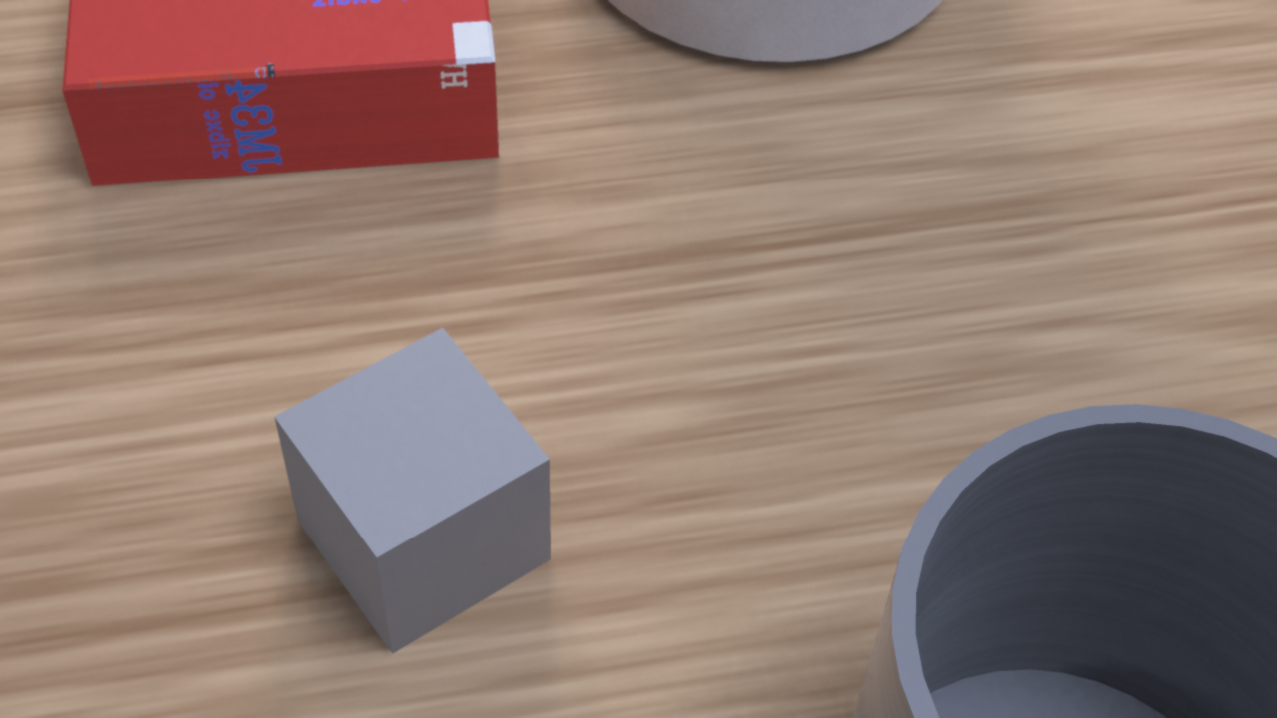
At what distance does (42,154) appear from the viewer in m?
0.381

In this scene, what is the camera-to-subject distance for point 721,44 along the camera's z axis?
0.396 meters

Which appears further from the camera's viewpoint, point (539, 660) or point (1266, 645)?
point (539, 660)

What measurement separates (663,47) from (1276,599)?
192 millimetres

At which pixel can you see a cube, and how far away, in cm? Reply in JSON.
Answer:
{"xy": [418, 488], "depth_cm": 29.8}

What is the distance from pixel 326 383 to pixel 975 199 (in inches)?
5.42

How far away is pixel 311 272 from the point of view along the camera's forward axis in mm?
365

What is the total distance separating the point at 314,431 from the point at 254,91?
88mm

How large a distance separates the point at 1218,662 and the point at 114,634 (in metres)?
0.183

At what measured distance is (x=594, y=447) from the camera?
13.48 inches

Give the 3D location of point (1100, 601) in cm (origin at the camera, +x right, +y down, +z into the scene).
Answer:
(7.3, 3.9, 29.3)

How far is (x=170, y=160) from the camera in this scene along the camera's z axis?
372 mm

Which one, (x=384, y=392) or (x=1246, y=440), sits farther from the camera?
(x=384, y=392)

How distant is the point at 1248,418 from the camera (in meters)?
0.351

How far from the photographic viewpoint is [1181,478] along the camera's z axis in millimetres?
263

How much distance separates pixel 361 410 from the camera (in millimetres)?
306

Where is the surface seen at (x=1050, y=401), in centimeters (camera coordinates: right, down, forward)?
(7.8, 0.8, 35.2)
